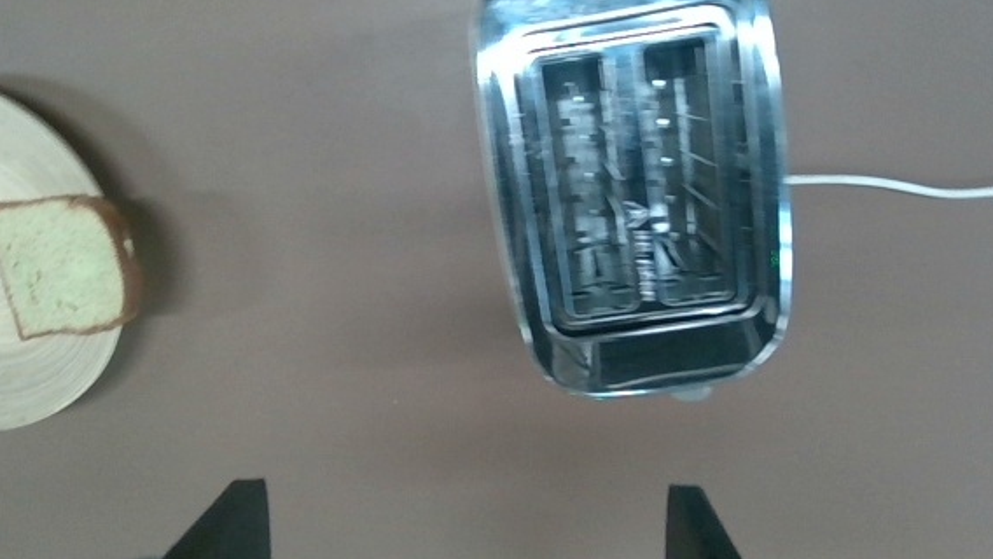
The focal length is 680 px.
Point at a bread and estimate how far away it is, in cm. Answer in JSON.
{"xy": [69, 268], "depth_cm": 52.7}
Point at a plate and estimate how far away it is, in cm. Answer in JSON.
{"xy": [11, 156], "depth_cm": 54.3}
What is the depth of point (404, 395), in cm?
59.8
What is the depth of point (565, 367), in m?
0.385
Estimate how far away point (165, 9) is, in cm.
53.2
